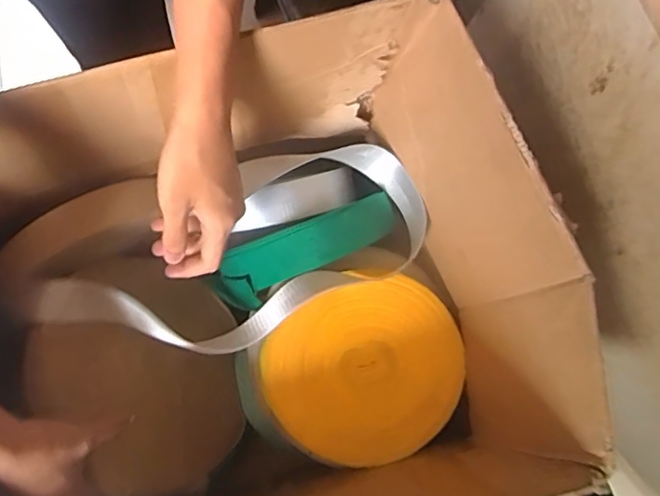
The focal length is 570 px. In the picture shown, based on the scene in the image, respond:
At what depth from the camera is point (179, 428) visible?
51.4cm

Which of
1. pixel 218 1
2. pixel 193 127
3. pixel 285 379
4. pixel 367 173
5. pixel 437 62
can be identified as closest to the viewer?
pixel 218 1

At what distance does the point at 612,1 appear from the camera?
16.62 inches

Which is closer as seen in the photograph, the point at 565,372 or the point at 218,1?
the point at 218,1

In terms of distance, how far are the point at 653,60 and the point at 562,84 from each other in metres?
0.10

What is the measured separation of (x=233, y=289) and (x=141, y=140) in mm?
171

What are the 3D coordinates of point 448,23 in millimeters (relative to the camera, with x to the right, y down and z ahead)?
(84, -164, 435)

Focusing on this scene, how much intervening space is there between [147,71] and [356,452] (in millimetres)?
361

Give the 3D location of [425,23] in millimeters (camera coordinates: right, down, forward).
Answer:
(71, -172, 454)

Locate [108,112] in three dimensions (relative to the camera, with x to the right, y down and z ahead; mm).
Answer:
(-176, -107, 429)

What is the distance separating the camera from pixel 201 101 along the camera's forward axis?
14.62 inches

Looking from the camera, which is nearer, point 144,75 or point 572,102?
point 144,75

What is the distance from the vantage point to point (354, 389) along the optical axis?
52.0 centimetres

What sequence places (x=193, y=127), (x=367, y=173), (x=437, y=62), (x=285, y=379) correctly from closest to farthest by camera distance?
(x=193, y=127)
(x=437, y=62)
(x=285, y=379)
(x=367, y=173)

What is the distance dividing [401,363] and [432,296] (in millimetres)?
72

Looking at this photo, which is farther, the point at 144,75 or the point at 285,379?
the point at 285,379

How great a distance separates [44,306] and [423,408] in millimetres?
351

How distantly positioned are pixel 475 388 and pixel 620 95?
264 mm

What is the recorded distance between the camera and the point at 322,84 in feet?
1.64

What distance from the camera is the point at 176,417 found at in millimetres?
514

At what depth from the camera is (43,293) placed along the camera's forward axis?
0.47 metres

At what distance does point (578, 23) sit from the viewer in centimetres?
46.0

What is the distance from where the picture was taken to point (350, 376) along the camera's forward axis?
1.718 ft
